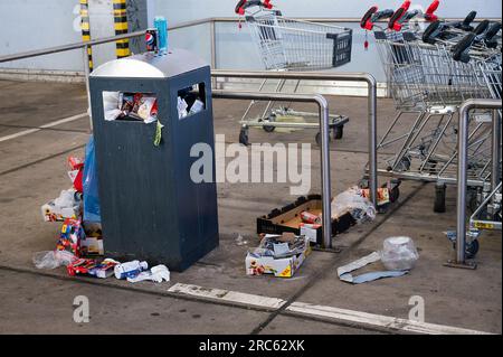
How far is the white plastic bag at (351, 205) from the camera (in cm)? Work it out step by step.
Opposite edges: (330, 211), (376, 211)
Actual size ≈ 30.7 cm
Size in pixels = 376 - 330 = 46 px
Focal length ≈ 830 px
Depth = focal length · actual size / size in pixels = 830 · 30.7 / 46 = 553.9 cm
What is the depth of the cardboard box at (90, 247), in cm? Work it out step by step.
Opposite edges: (80, 246), (103, 246)
Actual size ≈ 14.0 cm
Size in pixels = 103 - 80 = 23 px
Depth = focal length · actual size / size in pixels = 830 · 14.0 / 23 = 505.2 cm
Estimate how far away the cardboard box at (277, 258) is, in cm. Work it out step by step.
Opposite edges: (246, 254), (306, 257)
Actual size ≈ 33.9 cm
Size in pixels = √((306 - 246)² + (257 - 254)²) = 60 px
Depth = focal length · actual size / size in pixels = 830 · 33.9 / 60 = 468.9 cm
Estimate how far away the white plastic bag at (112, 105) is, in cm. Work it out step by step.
Opposite edges: (111, 91), (113, 120)
Actual size ≈ 16.2 cm
Size in pixels = √((113 - 111)² + (120 - 91)²) = 29 px
Depth = focal length · actual size / size in pixels = 830 · 16.2 / 29 = 463.7 cm
